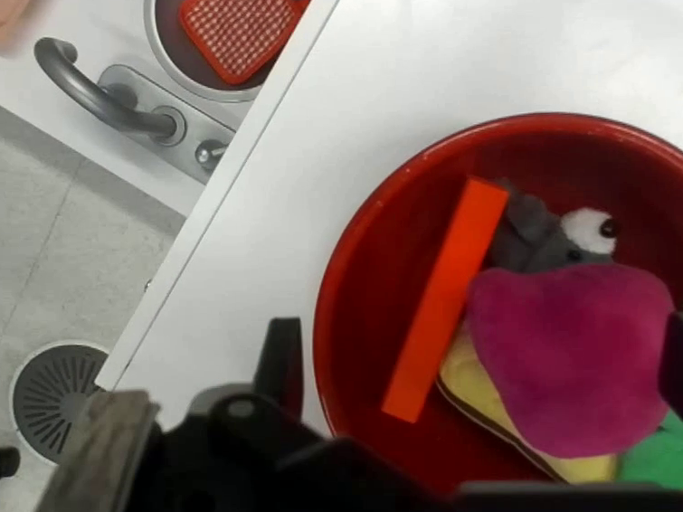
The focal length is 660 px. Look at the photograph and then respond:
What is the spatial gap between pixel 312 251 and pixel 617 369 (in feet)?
0.45

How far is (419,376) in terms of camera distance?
0.24 metres

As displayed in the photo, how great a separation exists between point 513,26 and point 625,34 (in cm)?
4.5

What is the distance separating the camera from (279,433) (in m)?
0.11

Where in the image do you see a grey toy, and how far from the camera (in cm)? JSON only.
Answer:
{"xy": [552, 248], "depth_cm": 23.0}

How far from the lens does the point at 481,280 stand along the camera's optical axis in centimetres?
19.3

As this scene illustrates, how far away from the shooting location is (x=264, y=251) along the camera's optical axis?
283mm

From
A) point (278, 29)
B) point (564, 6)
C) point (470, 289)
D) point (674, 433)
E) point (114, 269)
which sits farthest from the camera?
point (114, 269)

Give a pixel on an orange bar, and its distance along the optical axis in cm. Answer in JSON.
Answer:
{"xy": [446, 302], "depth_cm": 23.1}

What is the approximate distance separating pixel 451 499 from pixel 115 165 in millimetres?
652

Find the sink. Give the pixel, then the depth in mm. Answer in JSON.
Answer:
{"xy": [172, 31], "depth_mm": 663}

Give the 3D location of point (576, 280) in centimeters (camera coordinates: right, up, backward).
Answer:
(7.0, -0.7, -19.5)

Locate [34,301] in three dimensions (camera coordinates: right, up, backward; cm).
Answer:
(-54.3, -8.2, -119.6)

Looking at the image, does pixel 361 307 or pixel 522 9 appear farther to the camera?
pixel 522 9

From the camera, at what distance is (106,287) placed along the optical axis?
118.1cm

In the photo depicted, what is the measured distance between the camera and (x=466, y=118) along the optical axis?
0.27 meters

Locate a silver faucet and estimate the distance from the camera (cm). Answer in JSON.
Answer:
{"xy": [99, 103], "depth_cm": 51.5}

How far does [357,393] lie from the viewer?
24.1 centimetres

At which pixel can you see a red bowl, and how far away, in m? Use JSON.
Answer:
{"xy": [371, 298], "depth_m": 0.249}

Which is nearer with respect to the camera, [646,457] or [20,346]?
[646,457]

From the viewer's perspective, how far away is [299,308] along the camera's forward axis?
11.26 inches

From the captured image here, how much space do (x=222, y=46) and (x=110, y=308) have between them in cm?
66.3
